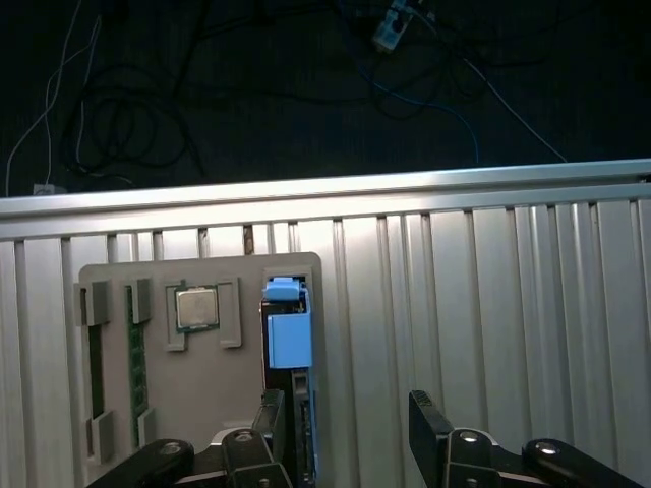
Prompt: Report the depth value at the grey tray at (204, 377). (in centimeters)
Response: 34.2 centimeters.

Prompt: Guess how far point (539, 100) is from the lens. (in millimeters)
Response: 1233 millimeters.

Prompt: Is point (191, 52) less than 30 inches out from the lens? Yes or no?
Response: No.

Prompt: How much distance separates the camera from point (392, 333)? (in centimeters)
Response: 35.9 centimeters.

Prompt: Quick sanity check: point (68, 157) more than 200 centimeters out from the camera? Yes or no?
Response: No.

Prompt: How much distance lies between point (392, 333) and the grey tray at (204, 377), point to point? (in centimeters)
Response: 16.7 centimeters.

